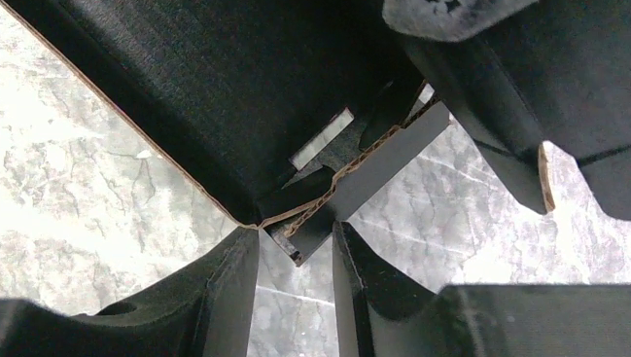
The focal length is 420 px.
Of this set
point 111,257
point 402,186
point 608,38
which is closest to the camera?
point 608,38

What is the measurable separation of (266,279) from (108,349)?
5.08 inches

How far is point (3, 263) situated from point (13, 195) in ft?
0.082

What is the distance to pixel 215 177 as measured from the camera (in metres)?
0.147

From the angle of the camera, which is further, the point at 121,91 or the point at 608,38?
the point at 121,91

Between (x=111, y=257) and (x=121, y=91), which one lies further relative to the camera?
(x=111, y=257)

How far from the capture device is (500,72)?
6.9 cm

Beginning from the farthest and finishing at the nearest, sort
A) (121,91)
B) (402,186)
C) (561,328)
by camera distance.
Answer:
(402,186)
(121,91)
(561,328)

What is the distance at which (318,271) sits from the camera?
0.578 feet

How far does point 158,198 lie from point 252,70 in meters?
0.059

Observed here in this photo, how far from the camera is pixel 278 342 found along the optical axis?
17.8 cm

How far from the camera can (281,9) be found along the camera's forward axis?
13.8cm

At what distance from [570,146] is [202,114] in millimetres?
107

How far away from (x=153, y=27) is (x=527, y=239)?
0.182 metres

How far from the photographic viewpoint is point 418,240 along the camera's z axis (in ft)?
0.607

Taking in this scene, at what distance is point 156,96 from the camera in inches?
5.28

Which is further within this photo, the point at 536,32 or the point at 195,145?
the point at 195,145

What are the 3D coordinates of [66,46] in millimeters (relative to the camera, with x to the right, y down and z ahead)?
(-73, -39, 122)

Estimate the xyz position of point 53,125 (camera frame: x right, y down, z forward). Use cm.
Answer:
(-8.9, -1.8, 14.2)

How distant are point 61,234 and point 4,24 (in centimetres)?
7.2

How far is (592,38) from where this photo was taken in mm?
61

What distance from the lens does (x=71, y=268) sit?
0.499 feet

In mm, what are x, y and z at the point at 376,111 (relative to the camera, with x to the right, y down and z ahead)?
(22, -24, 149)
